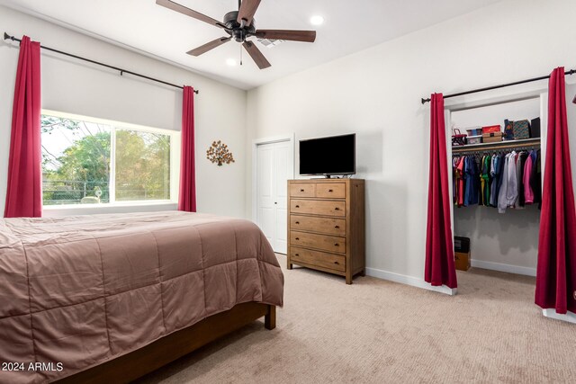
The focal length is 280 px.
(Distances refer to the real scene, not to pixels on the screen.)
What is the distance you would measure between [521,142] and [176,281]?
4.34 metres

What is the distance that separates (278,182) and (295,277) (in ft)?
5.97

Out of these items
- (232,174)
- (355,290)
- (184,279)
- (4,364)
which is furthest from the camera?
(232,174)

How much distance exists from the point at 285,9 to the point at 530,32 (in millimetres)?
2366

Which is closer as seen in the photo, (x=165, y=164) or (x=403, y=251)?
(x=403, y=251)

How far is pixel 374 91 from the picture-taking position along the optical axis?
12.1 feet

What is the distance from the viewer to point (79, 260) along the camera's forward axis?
4.28 feet

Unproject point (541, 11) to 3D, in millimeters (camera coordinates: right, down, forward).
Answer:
(2363, -1687, 2646)

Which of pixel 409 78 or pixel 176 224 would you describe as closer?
pixel 176 224

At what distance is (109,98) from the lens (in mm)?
3576

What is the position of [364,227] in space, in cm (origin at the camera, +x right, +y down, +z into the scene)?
(100, 46, 374)

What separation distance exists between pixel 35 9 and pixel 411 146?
14.1 feet

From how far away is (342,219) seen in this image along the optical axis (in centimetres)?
346

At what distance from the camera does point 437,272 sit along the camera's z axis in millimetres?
3010

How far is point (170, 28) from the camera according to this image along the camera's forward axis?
326cm

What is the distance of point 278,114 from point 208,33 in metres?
1.78

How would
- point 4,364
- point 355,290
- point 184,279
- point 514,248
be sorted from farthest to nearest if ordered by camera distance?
1. point 514,248
2. point 355,290
3. point 184,279
4. point 4,364

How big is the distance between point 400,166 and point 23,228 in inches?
138

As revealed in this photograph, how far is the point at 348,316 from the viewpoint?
252 cm

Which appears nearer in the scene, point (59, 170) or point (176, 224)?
point (176, 224)

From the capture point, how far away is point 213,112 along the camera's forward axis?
4.83 meters

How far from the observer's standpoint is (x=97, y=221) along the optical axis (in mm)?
2111

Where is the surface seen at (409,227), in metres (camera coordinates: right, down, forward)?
(1.45, 0.42, 3.40)
